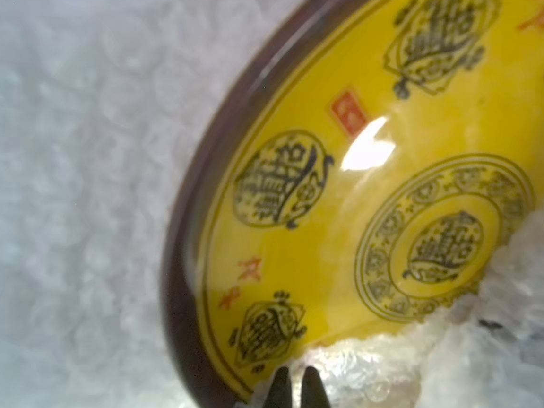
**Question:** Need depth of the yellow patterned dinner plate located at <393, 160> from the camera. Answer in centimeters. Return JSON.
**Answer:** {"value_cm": 7.9}

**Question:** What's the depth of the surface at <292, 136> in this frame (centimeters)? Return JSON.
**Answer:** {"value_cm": 7.3}

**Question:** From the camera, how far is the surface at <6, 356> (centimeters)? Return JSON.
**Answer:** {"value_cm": 8.4}

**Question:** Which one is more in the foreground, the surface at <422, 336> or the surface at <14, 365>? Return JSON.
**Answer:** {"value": "surface at <14, 365>"}

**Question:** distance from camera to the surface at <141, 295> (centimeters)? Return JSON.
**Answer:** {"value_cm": 8.2}

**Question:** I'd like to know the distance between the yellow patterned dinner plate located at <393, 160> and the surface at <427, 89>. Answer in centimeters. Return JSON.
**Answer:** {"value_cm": 1.7}

